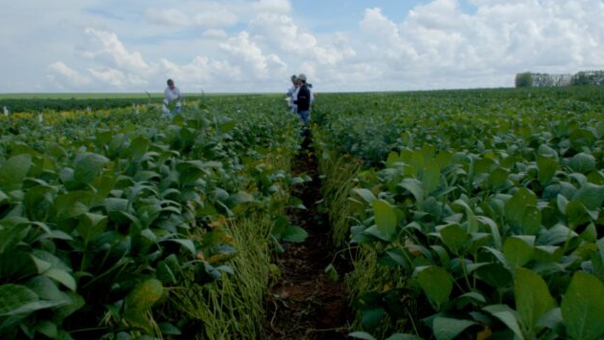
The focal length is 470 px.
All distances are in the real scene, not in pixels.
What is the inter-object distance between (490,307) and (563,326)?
160 millimetres

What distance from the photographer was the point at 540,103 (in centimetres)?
1644

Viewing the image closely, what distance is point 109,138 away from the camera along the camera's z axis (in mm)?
3198

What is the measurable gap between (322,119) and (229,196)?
1130cm

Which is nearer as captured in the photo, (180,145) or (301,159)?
(180,145)

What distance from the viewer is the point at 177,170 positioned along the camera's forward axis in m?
2.48

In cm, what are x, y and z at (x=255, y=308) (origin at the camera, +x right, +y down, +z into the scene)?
(-33, 98, 335)

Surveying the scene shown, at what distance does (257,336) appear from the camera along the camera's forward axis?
10.8 ft

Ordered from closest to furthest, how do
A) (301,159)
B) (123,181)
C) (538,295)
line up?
(538,295)
(123,181)
(301,159)

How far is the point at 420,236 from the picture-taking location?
1.87 meters

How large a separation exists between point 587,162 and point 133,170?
2.35 m

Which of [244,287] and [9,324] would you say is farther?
[244,287]

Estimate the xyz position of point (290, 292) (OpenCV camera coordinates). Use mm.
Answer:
(-102, 1104, 4229)

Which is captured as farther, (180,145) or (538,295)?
(180,145)

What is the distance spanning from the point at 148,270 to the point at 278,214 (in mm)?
2470

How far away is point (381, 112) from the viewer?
29.2 feet

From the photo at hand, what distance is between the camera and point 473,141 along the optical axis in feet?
12.9

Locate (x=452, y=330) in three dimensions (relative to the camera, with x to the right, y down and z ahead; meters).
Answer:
(0.37, 0.39, 1.13)

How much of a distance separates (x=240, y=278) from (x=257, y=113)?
22.4 feet

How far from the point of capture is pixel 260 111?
1099 centimetres

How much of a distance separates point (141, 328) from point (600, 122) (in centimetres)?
373

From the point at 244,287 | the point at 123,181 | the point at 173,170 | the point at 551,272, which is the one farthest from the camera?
the point at 244,287

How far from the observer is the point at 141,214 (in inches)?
68.5
